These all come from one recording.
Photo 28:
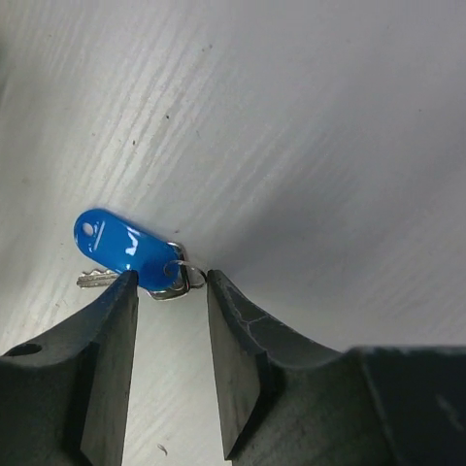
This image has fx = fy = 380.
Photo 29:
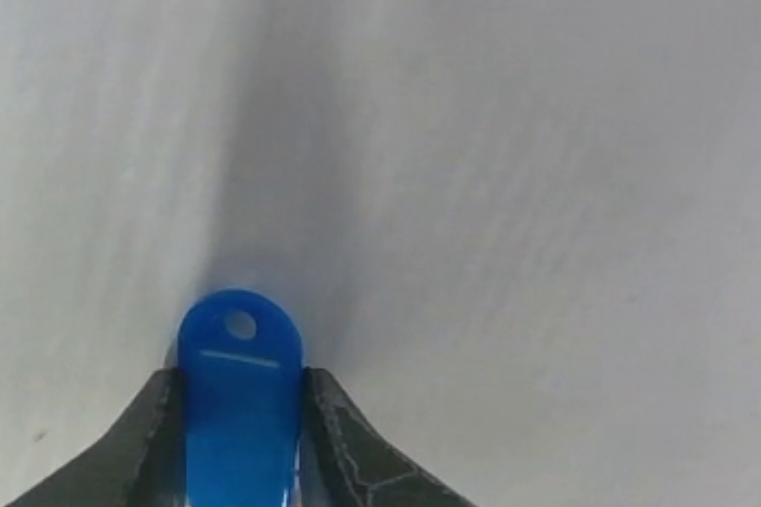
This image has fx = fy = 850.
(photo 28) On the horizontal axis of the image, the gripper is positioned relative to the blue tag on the right.
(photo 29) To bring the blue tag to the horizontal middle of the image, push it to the right.
